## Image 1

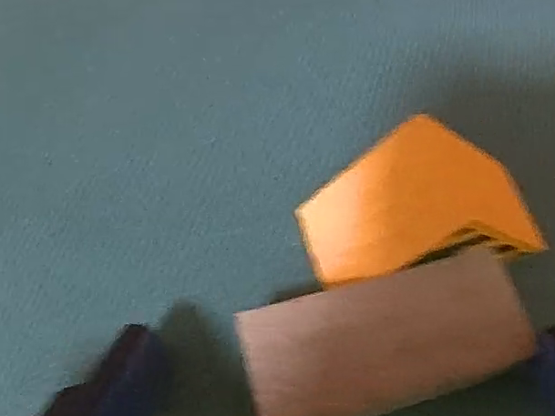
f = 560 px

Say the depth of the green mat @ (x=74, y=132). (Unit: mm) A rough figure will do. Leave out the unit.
159
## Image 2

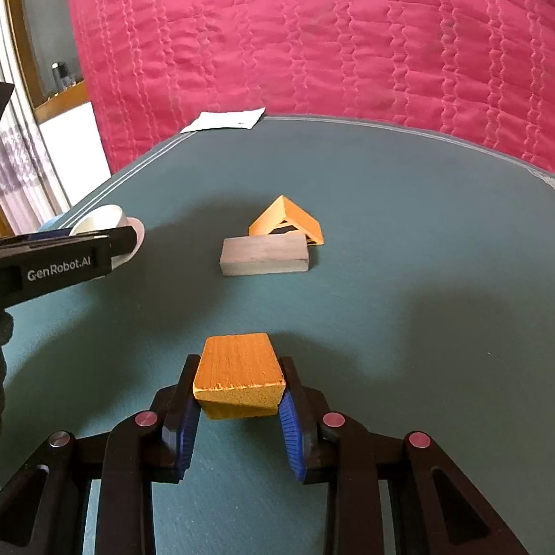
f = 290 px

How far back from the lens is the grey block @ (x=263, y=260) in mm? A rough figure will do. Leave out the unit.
190
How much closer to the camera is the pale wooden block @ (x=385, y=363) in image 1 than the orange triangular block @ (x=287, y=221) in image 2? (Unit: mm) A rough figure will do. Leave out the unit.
91
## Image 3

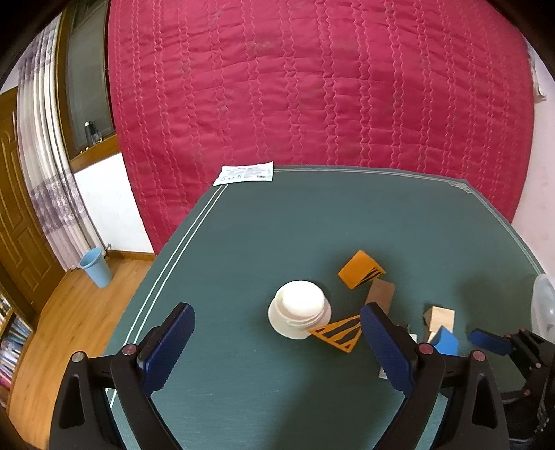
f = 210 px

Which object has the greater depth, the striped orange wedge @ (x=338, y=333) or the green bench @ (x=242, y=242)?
green bench
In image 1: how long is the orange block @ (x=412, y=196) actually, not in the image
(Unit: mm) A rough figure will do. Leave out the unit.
54
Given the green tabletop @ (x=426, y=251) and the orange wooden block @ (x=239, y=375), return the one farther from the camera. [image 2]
green tabletop
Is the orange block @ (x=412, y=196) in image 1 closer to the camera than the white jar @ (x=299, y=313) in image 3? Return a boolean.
true
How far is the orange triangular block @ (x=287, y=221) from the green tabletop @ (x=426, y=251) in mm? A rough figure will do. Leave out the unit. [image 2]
114
